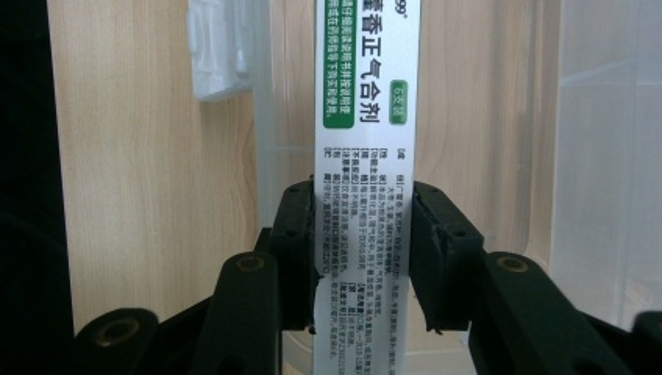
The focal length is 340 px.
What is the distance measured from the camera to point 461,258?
74mm

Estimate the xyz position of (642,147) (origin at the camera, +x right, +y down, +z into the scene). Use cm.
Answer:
(23.4, -3.0, 25.2)

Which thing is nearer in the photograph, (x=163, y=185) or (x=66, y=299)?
(x=163, y=185)

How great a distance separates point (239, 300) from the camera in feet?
0.198

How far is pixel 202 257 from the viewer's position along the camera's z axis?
9.30 inches

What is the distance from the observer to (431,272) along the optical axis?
81mm

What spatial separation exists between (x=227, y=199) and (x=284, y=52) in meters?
0.107

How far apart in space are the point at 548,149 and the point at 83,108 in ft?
1.061

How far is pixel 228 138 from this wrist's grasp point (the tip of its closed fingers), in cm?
14.6

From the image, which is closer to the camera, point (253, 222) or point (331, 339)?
point (331, 339)

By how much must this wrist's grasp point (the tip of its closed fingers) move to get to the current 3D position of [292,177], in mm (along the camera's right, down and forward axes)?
(-35, -13, 123)

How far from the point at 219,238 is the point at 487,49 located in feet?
0.753

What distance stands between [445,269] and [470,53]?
0.685 ft

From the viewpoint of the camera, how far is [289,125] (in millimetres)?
232

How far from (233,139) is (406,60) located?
0.538 feet

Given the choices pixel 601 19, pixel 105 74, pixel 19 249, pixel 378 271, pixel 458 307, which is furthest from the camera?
pixel 19 249

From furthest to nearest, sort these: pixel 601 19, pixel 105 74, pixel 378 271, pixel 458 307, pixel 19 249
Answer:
1. pixel 19 249
2. pixel 601 19
3. pixel 105 74
4. pixel 378 271
5. pixel 458 307

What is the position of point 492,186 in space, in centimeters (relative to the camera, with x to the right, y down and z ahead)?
(11.8, 0.0, 24.6)

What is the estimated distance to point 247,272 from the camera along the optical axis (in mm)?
68

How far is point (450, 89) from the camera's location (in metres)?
0.237

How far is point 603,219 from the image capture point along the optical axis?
0.256m

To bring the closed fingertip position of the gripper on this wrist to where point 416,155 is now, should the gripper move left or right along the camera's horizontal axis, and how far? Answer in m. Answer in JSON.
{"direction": "right", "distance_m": 0.052}

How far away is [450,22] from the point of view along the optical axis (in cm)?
23.3

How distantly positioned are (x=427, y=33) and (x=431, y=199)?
0.182 m

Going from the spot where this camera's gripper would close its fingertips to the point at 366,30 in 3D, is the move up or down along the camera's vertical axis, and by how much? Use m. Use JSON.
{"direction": "up", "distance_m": 0.048}

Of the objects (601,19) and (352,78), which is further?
(601,19)

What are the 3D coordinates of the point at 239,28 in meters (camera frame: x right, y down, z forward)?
(-0.035, -0.061, 0.131)
